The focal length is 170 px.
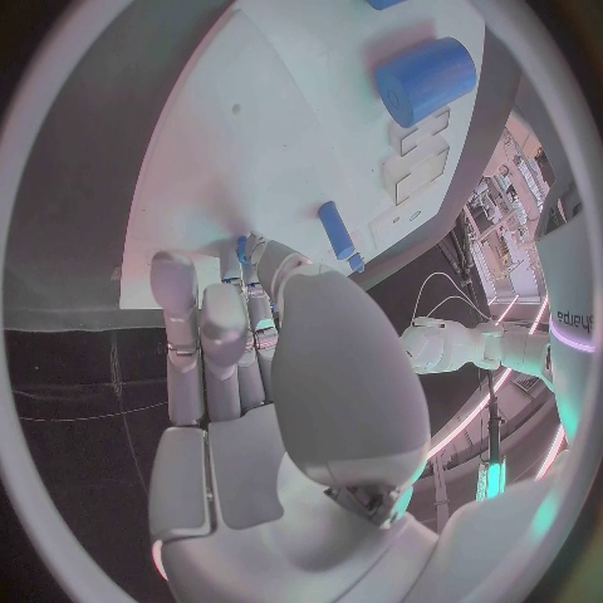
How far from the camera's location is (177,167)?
70 millimetres

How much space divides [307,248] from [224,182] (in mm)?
131

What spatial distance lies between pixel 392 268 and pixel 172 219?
0.673 m

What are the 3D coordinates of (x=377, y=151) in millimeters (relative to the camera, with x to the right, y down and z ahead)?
(70, -103, 113)

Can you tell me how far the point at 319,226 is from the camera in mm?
180

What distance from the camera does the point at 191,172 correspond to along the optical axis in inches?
3.02

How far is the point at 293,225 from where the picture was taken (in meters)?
0.160

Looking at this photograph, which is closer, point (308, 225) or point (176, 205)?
point (176, 205)

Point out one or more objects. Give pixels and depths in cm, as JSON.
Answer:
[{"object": "board", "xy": [289, 112], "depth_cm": 7.2}]

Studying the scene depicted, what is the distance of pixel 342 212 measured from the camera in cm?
17.2

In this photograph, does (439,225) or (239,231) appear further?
(439,225)

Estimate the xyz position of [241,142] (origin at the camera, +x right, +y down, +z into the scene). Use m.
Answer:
(-0.030, -0.072, 0.077)

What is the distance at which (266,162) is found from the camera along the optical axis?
9.5 cm

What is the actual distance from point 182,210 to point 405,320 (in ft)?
2.694

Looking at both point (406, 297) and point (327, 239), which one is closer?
point (327, 239)

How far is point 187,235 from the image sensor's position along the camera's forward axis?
4.42 inches

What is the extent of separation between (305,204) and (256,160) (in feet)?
0.202

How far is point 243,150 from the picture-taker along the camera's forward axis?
8.1 cm
